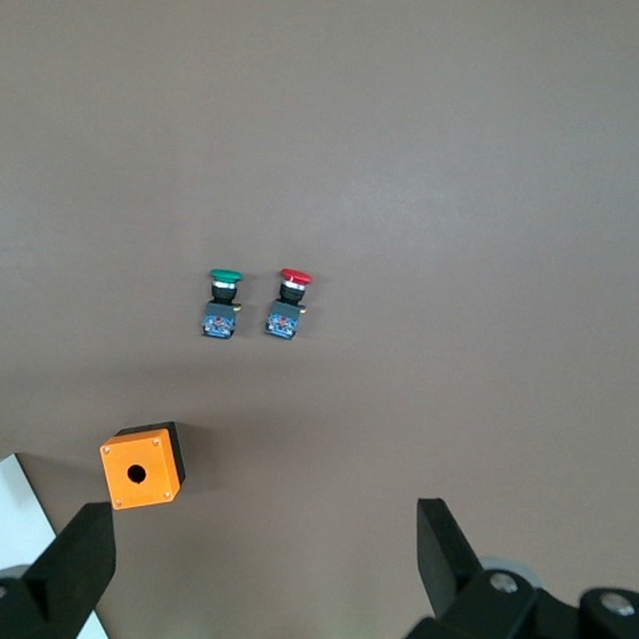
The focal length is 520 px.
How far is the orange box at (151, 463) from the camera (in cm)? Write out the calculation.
Physical size: about 8.8 cm
Edge pixels: (105, 473), (181, 458)
Apparent size = sqrt((181 - 105)^2 + (473 - 458)^2) = 77 px
Depth = focal length * physical size / apparent size = 520 * 8.8 / 77 = 59.4 cm
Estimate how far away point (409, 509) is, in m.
0.65
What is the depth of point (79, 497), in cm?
66.2
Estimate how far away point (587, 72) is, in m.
0.59
